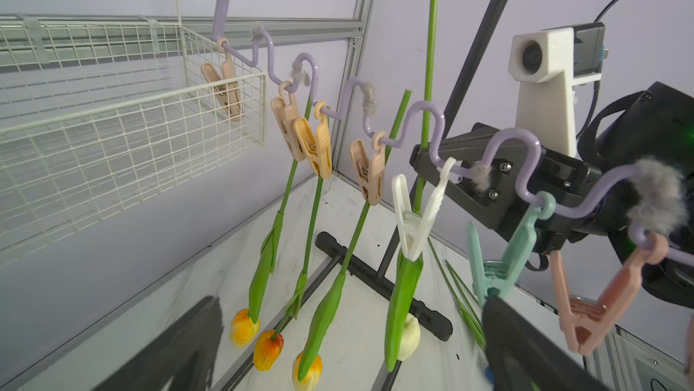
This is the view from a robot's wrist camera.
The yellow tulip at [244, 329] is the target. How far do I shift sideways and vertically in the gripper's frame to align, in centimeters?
left by 13.3 cm, down by 22.4 cm
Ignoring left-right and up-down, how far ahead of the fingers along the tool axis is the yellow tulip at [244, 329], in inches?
5.4 in
